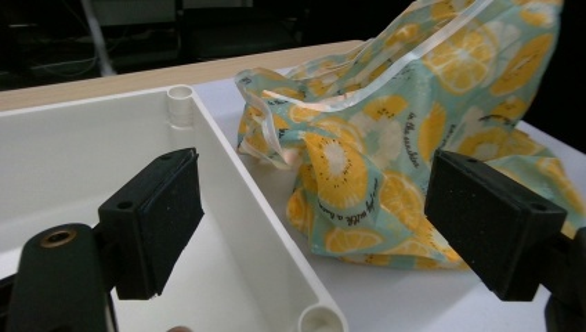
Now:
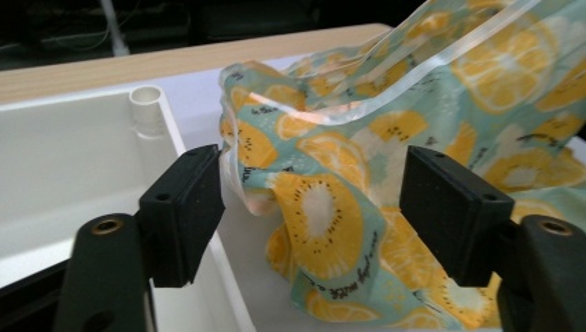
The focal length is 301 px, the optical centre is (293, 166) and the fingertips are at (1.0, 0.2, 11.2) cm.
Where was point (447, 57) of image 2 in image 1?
[418, 53]
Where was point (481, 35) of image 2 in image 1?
[443, 35]
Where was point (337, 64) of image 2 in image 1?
[329, 69]
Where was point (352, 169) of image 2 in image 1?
[352, 144]
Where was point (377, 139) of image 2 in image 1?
[370, 119]
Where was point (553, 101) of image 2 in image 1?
[502, 87]
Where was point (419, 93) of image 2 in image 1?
[400, 80]
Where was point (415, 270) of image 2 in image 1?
[406, 216]
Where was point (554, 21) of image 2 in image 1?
[494, 24]
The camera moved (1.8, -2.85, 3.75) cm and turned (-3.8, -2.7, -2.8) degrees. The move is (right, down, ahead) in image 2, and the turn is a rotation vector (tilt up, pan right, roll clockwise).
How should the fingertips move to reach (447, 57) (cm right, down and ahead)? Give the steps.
In image 1: (418, 53)
Lens distortion: small
With the camera's turn undone = (418, 53) rotated by (3.8, 2.7, 2.8) degrees = (445, 34)
Disparity in y = 34 - 57 = -23 px
Pixels from centre = 34 - 166 = -132 px
Depth = (focal length * move down - pixels from centre * move ahead) / disparity = (301 * (-2.85) - (-132) * 3.75) / (-23) = (-857.85 - (-495)) / (-23) = -362.85 / (-23) = 15.8 cm
Right of the camera = (x - centre x) * depth / focal length = (447 - 293) * 15.8 / 301 = 8.1 cm
Down from the camera = (y - centre y) * depth / focal length = (57 - 166) * 15.8 / 301 = -5.7 cm
Offset = (right, down, depth) - fingertips = (8.1, -5.7, 15.8) - (1.0, 0.2, 11.2) = (7.1, -5.9, 4.6) cm
Is that point where the fingertips would close? no
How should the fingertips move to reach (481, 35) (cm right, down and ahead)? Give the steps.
In image 1: (443, 35)
Lens distortion: small
With the camera's turn undone = (443, 35) rotated by (3.8, 2.7, 2.8) degrees = (473, 15)
Disparity in y = 15 - 35 = -20 px
Pixels from centre = 15 - 166 = -151 px
Depth = (focal length * move down - pixels from centre * move ahead) / disparity = (301 * (-2.85) - (-151) * 3.75) / (-20) = (-857.85 - (-566.25)) / (-20) = -291.6 / (-20) = 14.6 cm
Right of the camera ~ 9.3 cm
Down from the camera ~ -6.4 cm
Offset = (right, down, depth) - fingertips = (9.3, -6.4, 14.6) - (1.0, 0.2, 11.2) = (8.3, -6.6, 3.4) cm
Is that point where the fingertips would close? no
